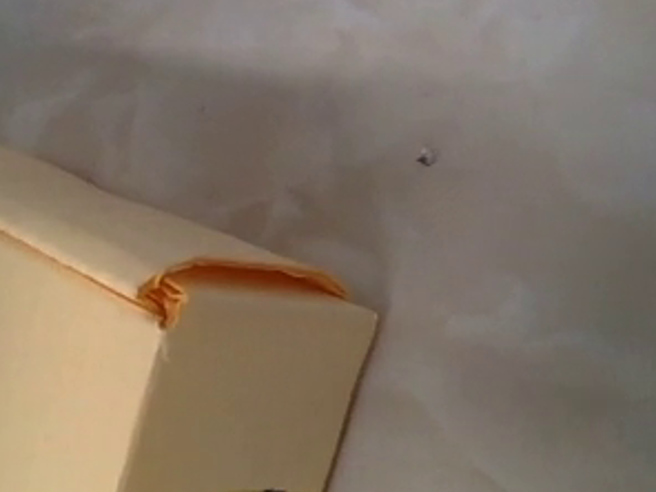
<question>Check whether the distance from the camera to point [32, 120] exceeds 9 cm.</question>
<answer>Yes.</answer>
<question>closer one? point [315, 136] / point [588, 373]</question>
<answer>point [588, 373]</answer>
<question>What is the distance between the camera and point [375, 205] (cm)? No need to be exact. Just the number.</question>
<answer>13</answer>
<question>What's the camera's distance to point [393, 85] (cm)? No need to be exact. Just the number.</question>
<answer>13</answer>
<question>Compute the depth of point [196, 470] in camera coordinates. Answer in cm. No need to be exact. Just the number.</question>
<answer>11</answer>
